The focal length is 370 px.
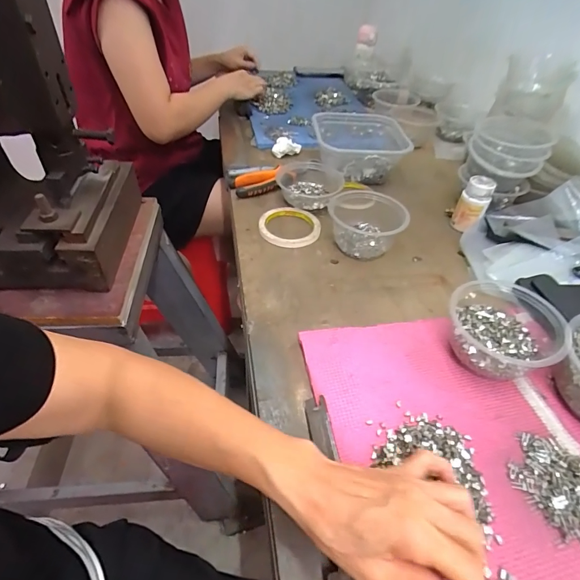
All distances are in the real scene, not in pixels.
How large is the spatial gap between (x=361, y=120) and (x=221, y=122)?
0.31 m

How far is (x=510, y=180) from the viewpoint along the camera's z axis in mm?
595

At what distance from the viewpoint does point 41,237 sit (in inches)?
18.50

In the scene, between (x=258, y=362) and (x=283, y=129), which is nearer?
(x=258, y=362)

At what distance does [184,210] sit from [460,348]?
2.540ft

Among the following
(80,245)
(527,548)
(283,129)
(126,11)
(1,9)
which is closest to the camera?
(527,548)

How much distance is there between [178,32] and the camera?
899mm

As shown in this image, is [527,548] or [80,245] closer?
[527,548]

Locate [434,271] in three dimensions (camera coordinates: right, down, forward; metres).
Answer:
(0.212, -0.028, 0.547)

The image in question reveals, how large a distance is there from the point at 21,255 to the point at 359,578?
0.51 metres

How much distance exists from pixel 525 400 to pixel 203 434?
0.33 meters

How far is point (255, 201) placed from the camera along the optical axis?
2.107ft

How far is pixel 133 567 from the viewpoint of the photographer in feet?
1.29

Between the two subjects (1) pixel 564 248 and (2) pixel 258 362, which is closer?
(2) pixel 258 362

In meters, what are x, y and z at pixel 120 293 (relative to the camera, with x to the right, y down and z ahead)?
(-0.239, 0.005, 0.526)

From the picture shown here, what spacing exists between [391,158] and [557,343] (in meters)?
0.42

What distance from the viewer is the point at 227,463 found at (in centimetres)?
29.2

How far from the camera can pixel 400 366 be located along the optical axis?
412mm

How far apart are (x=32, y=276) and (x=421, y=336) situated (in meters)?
0.51

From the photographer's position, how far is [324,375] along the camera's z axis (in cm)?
39.8

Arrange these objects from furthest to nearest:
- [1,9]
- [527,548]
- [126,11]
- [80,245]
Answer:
1. [126,11]
2. [80,245]
3. [1,9]
4. [527,548]

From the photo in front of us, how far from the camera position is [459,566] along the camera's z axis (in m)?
0.23

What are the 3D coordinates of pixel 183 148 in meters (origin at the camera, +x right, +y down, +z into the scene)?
(-0.246, -0.328, 0.863)
